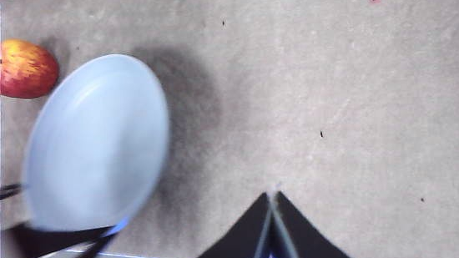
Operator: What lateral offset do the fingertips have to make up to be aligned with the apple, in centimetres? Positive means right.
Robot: -29
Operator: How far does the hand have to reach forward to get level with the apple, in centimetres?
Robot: 34
